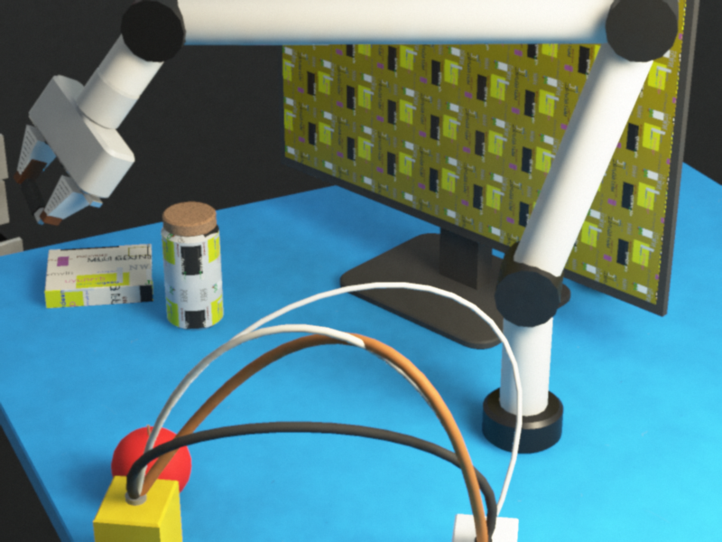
| the surface at (613, 262)–the box at (99, 275) distance | 0.57m |
| closer to camera (the jar at (192, 266) vs the surface at (705, 75)) | the jar at (192, 266) |
| farther from camera (the surface at (169, 51) vs the monitor at (486, 164)) | the monitor at (486, 164) |
